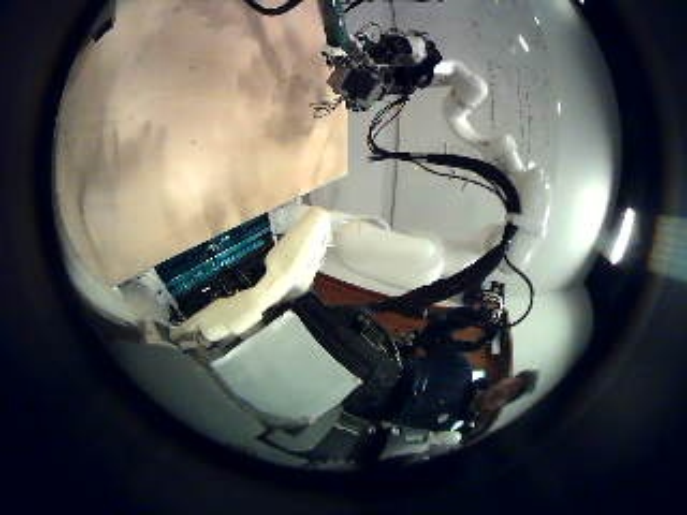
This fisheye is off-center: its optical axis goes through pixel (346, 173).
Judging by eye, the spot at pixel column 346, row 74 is 21 cm from the camera.
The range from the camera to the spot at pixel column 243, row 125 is 30 cm.
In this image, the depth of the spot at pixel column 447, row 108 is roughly 36 cm.
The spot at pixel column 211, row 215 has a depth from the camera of 25 cm.
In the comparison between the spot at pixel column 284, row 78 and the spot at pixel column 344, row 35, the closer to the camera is the spot at pixel column 344, row 35.
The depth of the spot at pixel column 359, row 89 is 22 cm.
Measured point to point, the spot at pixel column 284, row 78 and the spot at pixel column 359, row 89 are 27 cm apart.
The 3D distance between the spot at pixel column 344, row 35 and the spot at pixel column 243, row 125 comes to 27 cm.
